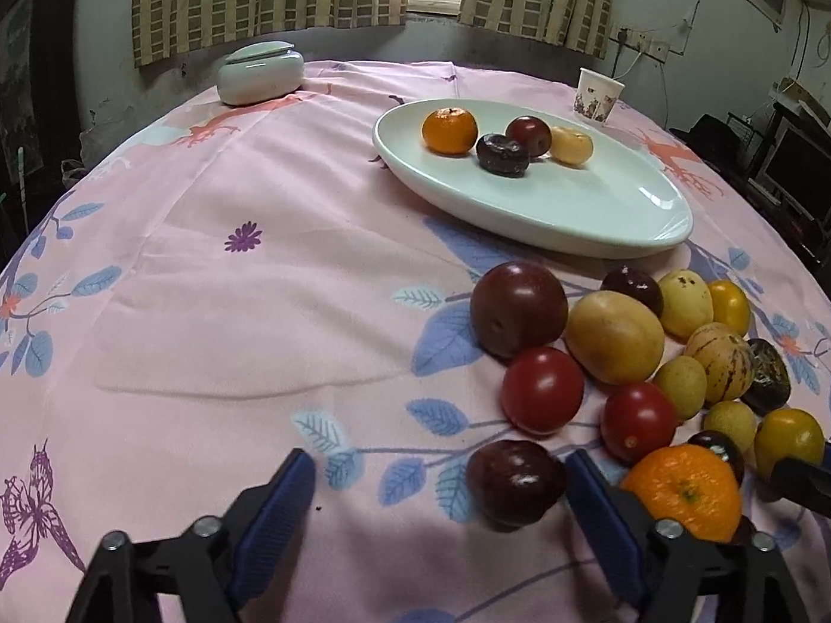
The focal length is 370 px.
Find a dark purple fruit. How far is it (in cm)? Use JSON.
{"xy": [515, 480], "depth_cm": 9.9}
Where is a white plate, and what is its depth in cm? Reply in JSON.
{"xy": [611, 208], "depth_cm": 25.1}
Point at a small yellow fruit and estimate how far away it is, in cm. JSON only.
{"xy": [681, 378], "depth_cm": 13.1}
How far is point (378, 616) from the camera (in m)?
0.087
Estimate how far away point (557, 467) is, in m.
0.103
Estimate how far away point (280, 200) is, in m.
0.211
